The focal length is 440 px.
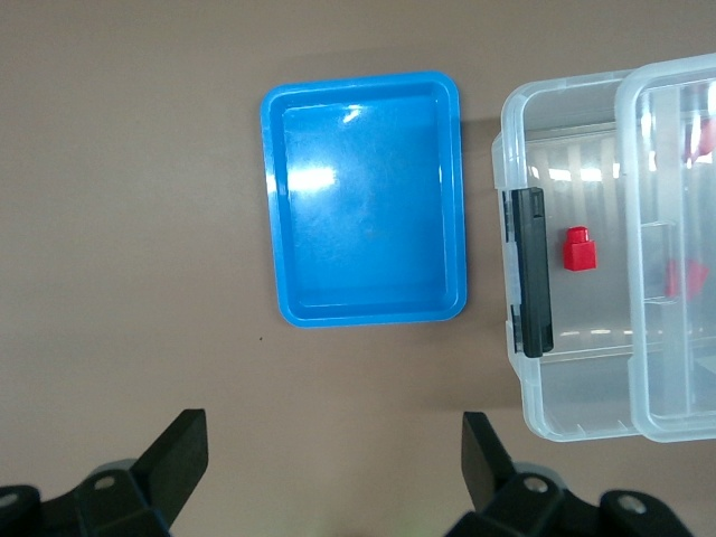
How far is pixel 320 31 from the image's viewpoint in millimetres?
581

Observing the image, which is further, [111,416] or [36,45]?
[111,416]

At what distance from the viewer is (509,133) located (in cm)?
43.3

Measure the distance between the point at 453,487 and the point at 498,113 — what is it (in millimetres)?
557

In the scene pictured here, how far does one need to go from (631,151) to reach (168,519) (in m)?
0.486

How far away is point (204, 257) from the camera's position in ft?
2.086

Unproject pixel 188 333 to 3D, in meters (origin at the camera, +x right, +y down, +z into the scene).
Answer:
(-0.262, 0.092, 0.654)

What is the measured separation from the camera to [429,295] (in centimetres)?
62.7

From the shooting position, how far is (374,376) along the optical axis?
0.650 m

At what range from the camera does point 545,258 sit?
44.9 cm

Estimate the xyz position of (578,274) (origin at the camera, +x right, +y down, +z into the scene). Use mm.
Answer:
(308, 2, 610)

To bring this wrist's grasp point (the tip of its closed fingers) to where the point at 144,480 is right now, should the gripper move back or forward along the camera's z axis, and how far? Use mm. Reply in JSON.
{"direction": "back", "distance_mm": 49}

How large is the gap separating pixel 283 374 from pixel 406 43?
0.501m

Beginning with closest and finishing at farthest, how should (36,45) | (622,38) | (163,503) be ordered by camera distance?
(163,503) < (622,38) < (36,45)

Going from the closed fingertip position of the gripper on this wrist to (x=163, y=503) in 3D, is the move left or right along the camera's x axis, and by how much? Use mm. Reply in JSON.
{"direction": "left", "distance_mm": 46}

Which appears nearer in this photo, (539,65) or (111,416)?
(539,65)

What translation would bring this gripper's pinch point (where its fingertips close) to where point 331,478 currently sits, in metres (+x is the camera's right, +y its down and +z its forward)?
(-0.037, 0.260, 0.514)

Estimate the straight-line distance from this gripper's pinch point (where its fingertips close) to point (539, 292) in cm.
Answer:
35.1

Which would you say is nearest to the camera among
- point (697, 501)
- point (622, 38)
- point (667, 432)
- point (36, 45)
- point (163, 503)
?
point (163, 503)

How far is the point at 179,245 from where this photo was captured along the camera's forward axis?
634 mm

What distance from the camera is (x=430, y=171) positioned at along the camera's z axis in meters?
0.603

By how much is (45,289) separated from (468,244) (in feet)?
2.089

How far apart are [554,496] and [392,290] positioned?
1.734 feet

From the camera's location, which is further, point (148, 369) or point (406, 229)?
point (148, 369)

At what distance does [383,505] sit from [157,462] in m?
0.651

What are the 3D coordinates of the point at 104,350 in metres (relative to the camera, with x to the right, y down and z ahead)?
(-0.397, 0.119, 0.664)

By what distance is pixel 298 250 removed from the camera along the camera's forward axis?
0.628 m
